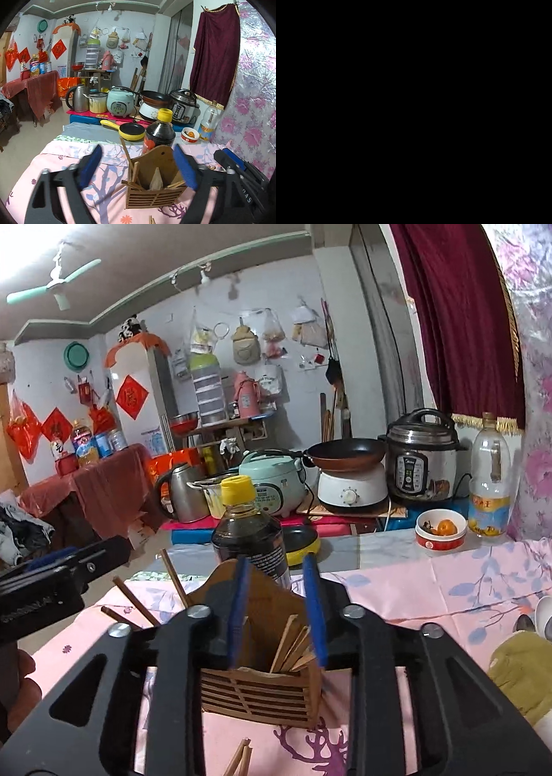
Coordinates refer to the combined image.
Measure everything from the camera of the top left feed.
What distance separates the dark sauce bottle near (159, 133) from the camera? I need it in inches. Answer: 9 inches.
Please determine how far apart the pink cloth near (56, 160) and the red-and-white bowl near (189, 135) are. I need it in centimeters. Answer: 72 centimeters.
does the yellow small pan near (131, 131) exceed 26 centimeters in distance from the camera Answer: Yes.
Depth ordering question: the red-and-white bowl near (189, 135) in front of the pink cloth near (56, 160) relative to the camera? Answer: No.
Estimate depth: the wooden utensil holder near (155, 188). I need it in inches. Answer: 7 inches.
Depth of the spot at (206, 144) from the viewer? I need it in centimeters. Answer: 53 centimeters.
